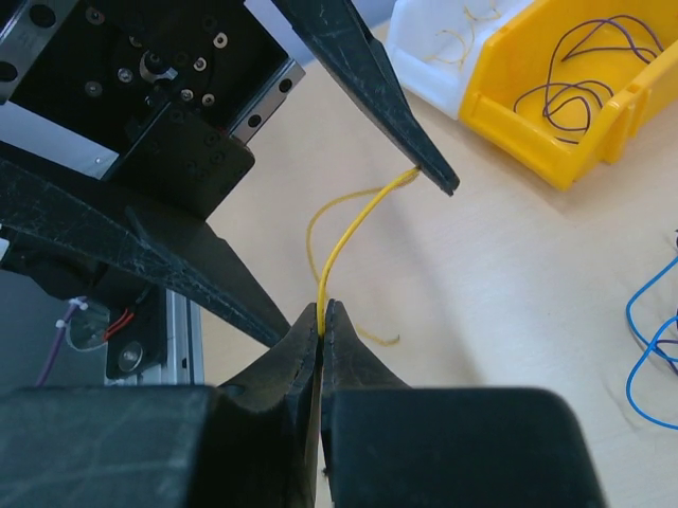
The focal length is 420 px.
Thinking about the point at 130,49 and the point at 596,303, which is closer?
the point at 130,49

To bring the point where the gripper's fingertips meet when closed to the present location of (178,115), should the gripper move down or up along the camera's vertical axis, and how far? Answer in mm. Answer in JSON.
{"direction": "up", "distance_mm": 70}

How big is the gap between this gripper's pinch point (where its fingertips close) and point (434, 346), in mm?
186

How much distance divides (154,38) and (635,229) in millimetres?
319

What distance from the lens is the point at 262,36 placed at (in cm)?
15.5

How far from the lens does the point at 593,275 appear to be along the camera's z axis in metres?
0.293

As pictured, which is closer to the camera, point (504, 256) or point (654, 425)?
point (654, 425)

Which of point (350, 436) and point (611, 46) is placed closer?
point (350, 436)

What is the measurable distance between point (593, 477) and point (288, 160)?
1.507ft

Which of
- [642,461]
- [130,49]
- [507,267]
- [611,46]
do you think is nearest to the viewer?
[130,49]

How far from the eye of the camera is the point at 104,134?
15.2 centimetres

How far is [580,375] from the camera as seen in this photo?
0.269 m

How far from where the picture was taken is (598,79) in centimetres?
35.8

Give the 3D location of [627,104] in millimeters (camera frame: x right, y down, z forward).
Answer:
(180, -96, 260)

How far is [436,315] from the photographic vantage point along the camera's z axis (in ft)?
1.059

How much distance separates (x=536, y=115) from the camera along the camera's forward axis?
0.365m

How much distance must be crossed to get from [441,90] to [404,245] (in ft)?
0.485

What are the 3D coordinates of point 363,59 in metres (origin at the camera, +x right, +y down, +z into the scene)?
(0.007, -0.057, 0.120)

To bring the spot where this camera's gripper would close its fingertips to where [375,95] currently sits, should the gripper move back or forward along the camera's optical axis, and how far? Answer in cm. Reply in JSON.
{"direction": "back", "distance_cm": 2.7}

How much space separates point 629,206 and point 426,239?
15.1 cm

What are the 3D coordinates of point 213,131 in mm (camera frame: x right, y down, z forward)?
(-50, -49, 162)

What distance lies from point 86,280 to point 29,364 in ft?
0.579

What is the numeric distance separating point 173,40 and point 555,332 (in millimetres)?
280

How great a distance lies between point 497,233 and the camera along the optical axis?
0.334m

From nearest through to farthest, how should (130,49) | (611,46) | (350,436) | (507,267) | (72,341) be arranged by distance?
(350,436) → (130,49) → (507,267) → (611,46) → (72,341)

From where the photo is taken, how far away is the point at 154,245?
136 mm

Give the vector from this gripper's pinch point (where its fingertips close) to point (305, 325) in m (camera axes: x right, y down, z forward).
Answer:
(-0.005, 0.000, -0.033)
